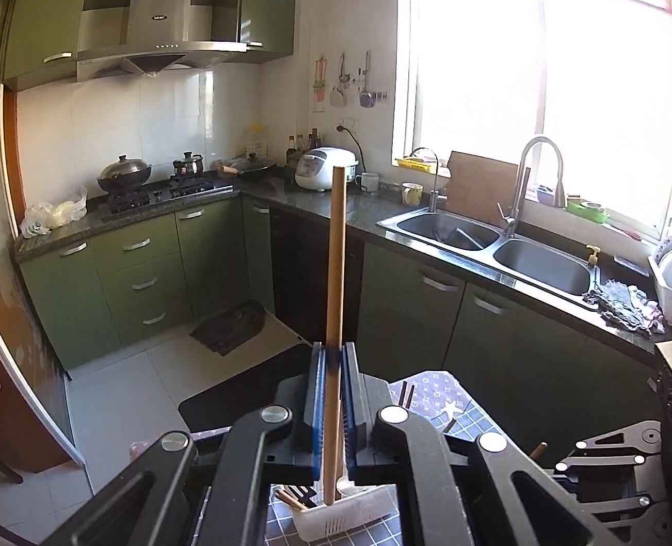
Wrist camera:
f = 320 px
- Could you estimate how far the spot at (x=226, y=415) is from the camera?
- 127 centimeters
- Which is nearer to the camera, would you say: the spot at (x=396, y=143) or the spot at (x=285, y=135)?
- the spot at (x=396, y=143)
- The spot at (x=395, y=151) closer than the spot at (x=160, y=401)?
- nope
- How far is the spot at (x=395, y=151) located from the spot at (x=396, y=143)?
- 5 centimeters
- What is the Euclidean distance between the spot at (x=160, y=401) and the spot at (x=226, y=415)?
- 36 centimeters
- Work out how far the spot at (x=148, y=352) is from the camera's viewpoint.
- 156 centimeters
